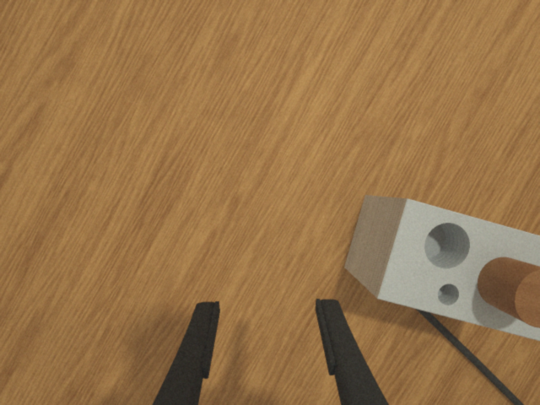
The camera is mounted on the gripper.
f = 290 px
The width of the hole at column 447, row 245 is 2.6 cm.
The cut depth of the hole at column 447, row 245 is 2.2 cm.
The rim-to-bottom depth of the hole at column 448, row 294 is 1.3 cm.
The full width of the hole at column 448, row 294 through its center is 1.2 cm.
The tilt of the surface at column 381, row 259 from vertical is 0°.
